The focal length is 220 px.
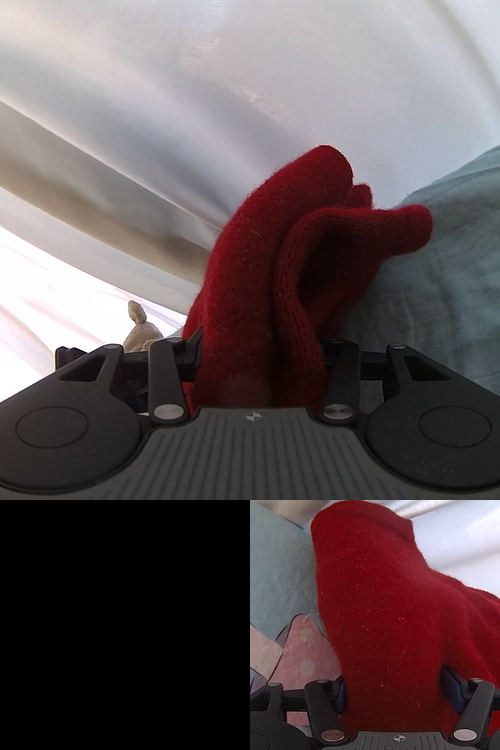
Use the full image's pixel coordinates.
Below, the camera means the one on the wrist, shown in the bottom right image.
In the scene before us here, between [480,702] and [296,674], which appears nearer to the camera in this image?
[480,702]

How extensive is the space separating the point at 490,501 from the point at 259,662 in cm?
27.5

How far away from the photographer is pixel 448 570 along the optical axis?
327 mm

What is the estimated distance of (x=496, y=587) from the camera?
36.4 cm

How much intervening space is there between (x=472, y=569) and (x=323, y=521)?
0.248 m

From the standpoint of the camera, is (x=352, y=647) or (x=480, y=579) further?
(x=480, y=579)

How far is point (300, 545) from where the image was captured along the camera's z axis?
0.220 m

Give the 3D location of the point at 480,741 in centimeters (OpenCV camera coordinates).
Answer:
(3.2, 3.7, 5.8)

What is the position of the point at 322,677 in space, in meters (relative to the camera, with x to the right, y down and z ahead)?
(-0.046, 0.045, 0.189)

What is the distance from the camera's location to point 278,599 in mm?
183

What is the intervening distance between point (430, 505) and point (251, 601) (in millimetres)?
198

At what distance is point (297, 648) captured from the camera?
0.597 ft

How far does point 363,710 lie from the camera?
0.113 m

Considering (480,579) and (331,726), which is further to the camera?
(480,579)

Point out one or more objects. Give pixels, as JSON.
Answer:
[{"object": "folded red knit garment", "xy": [398, 610]}]

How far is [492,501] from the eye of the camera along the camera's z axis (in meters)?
0.202

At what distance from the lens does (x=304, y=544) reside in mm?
225

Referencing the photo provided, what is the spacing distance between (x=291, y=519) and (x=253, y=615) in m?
0.120
